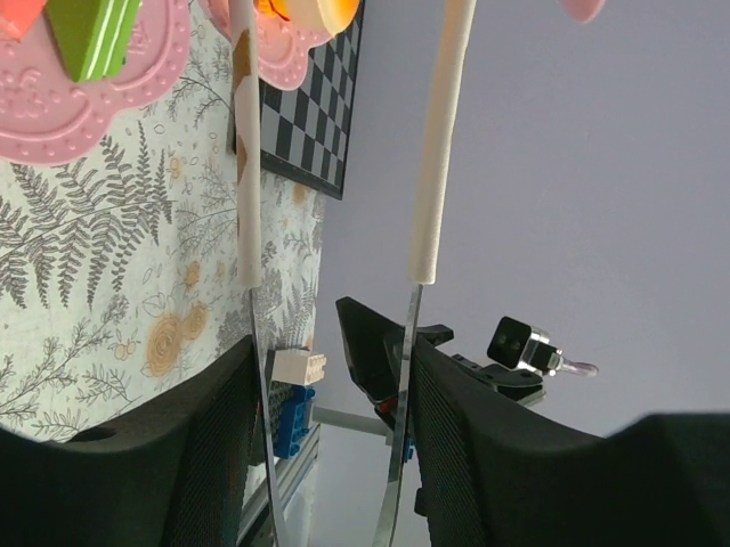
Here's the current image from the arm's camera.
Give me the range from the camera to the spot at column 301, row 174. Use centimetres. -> About 50.3 cm.
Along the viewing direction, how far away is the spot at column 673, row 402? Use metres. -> The camera is 0.685 m from the spot at column 673, row 402.
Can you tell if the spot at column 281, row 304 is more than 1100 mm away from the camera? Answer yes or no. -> No
